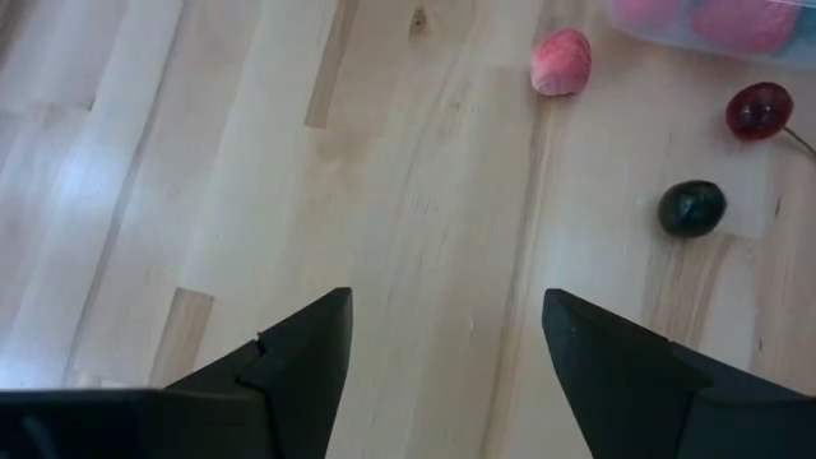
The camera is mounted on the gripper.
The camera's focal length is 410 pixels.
If a scanner swept across the photo starting from its left edge, which would it reach first, the pink berry at (x=560, y=63) or the red cherry at (x=759, y=109)? the pink berry
If the pink berry at (x=560, y=63) were turned to face toward the dark berry at (x=691, y=208), which way would it face in the image, right or left? right
After applying np.flipud to the image, which would appear higher, the red cherry at (x=759, y=109) or the dark berry at (x=691, y=208)? the dark berry
Which way, right or left, is the wrong direction to pan the camera to centre the red cherry at (x=759, y=109)? left
